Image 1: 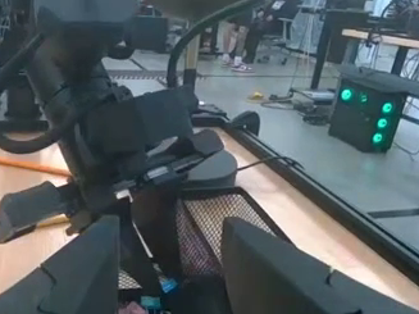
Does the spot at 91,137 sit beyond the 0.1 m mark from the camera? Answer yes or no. Yes.
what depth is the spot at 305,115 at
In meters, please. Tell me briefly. Its depth is about 3.72 m.
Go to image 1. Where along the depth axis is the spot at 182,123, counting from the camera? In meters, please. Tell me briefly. 0.28 m from the camera.
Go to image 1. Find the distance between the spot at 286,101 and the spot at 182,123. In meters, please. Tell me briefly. They're about 3.59 m apart.
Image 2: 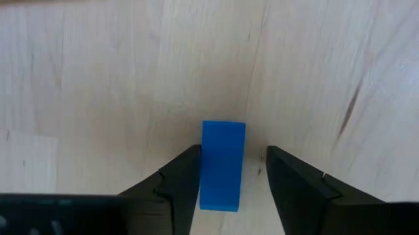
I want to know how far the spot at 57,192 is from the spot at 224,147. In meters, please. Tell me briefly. That's roughly 0.09 m.
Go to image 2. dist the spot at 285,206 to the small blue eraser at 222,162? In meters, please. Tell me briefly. Estimated: 0.03 m.
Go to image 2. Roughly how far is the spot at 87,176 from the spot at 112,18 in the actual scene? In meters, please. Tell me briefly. About 0.08 m, straight-line.
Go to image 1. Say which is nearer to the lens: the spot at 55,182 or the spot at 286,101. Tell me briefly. The spot at 55,182 sits closer.
